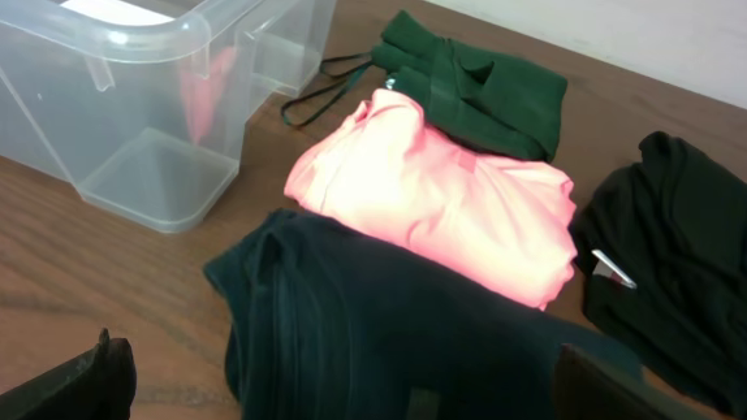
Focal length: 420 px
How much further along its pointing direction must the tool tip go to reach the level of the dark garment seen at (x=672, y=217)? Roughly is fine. 17 cm.
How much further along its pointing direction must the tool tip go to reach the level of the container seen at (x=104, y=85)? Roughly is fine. 11 cm.
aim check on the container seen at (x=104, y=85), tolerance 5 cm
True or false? False.
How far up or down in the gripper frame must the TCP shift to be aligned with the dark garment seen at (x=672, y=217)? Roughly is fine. 3 cm down.
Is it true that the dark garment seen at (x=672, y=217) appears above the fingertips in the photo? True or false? True.
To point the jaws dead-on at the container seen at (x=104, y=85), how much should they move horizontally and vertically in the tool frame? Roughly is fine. 10 cm left and 5 cm up.
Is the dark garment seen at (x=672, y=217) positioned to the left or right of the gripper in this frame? Right.
